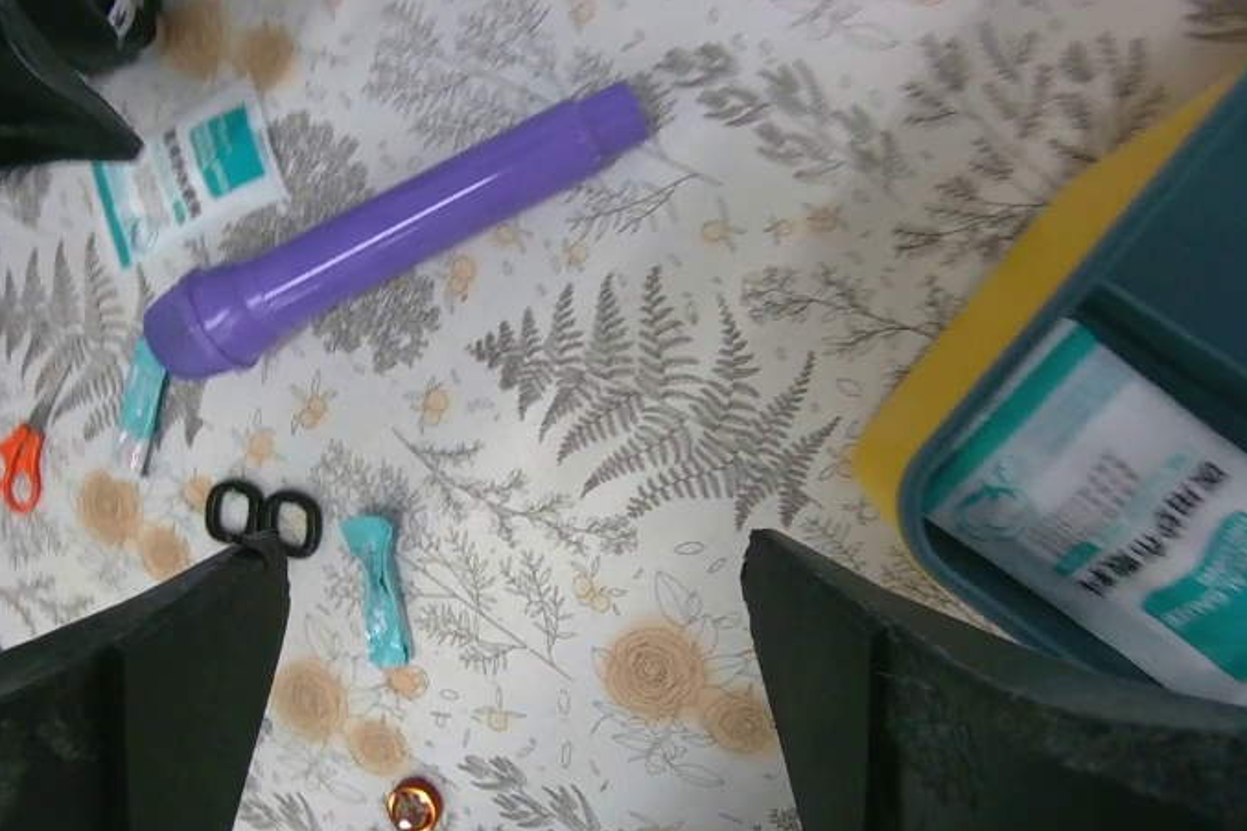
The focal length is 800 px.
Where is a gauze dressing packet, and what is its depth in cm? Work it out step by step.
Pixel: (1089, 489)
Opposite edges: (1079, 623), (1214, 432)
Size in the image = sqrt((1214 - 1079)**2 + (623 - 432)**2) = 234 px
True size ~ 5.7 cm
Depth = focal length * true size / size in the image = 800 * 5.7 / 234 = 19.5 cm
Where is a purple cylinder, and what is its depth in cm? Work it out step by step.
Pixel: (238, 304)
Opposite edges: (151, 350), (645, 124)
Size in the image = sqrt((645 - 151)**2 + (350 - 124)**2) = 543 px
True size ~ 23.0 cm
Depth = focal length * true size / size in the image = 800 * 23.0 / 543 = 33.9 cm
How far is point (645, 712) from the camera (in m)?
0.350
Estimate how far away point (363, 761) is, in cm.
38.9
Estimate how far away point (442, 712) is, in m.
0.376
